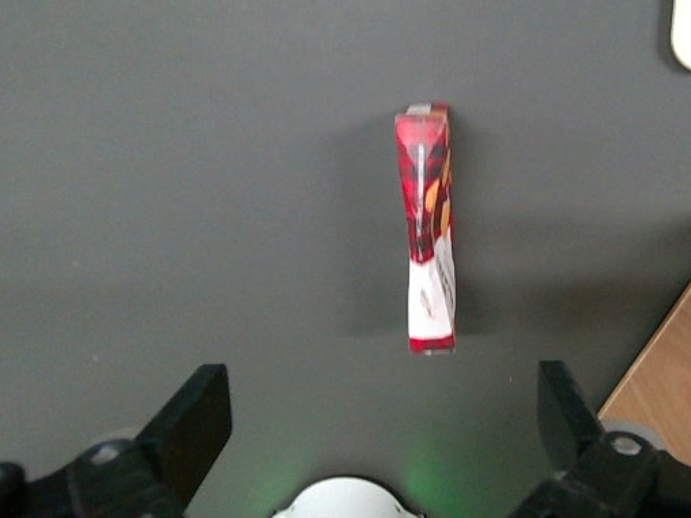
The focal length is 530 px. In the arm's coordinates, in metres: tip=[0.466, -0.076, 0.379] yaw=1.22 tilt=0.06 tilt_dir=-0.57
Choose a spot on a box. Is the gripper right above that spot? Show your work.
Box: pixel (429, 229)
Spot straight below the gripper: (406, 188)
Gap right in the image ≈ 0.018 m
Gap up in the image ≈ -0.034 m
Image right, in the arm's axes = (cos(yaw), sin(yaw)) = (cos(1.22), sin(1.22)) = (0.344, 0.939)
Image up, in the arm's axes = (-sin(yaw), cos(yaw)) = (-0.939, 0.344)
Move = gap right · image right + gap up · image up = 0.018 · (0.344, 0.939) + (-0.034) · (-0.939, 0.344) = (0.038, 0.005) m
New position = tip + move = (0.466, -0.076) + (0.038, 0.005) = (0.504, -0.071) m
Length of the move = √(0.038² + 0.005²) = 0.038 m
Lined up (within 0.02 m)? 0.038 ≥ 0.02, so no
